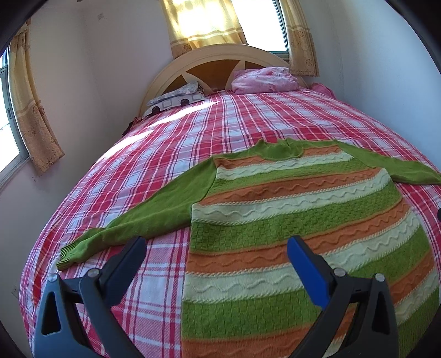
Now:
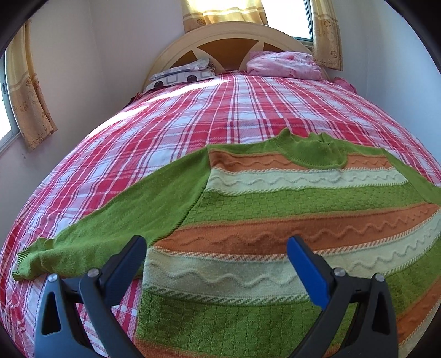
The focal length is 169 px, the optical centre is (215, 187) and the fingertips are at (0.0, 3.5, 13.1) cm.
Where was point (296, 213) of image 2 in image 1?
[264, 181]
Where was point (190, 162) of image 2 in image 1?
[203, 166]
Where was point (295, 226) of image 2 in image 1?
[264, 186]
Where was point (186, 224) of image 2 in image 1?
[209, 195]
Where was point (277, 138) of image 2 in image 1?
[255, 146]
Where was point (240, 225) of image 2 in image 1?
[237, 189]
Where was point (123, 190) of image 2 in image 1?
[160, 188]
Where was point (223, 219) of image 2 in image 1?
[227, 189]
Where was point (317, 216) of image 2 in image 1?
[276, 180]
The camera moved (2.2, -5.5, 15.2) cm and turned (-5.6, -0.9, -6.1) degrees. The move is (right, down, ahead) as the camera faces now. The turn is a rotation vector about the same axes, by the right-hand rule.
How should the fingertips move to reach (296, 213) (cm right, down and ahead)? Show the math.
In image 1: (264, 181)
Lens distortion: small
Without the rotation = (264, 181) rotated by (5.6, 0.9, 6.1) degrees = (268, 170)
Shift in y = 170 - 213 = -43 px
Pixels from centre = 170 - 187 = -17 px
Depth = (focal length · move down - pixels from centre · move ahead) / shift = (169 · (-5.5) - (-17) · 15.2) / (-43) = (-929.5 - (-258.4)) / (-43) = -671.1 / (-43) = 15.6 cm
Right of the camera ≈ 8.2 cm
Down from the camera ≈ 2.6 cm
Offset = (right, down, depth) - fingertips = (8.2, 2.6, 15.6) - (0.0, 3.5, 13.1) = (8.2, -0.9, 2.5) cm
Between the fingers? no
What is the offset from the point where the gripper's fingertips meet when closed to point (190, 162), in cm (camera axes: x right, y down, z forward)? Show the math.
In image 1: (203, 166)
Lens distortion: small
Without the rotation = (203, 166) rotated by (5.6, 0.9, 6.1) degrees = (209, 148)
Shift in x = 209 - 190 = 19 px
Pixels from centre = 209 - 215 = -6 px
Depth = (focal length · move right - pixels from centre · move ahead) / shift = (169 · 2.2 - (-6) · 15.2) / 19 = (371.8 - (-91.2)) / 19 = 463 / 19 = 24.4 cm
Right of the camera ≈ -3.7 cm
Down from the camera ≈ -3.8 cm
Offset = (right, down, depth) - fingertips = (-3.7, -3.8, 24.4) - (0.0, 3.5, 13.1) = (-3.7, -7.3, 11.3) cm
Between the fingers? no
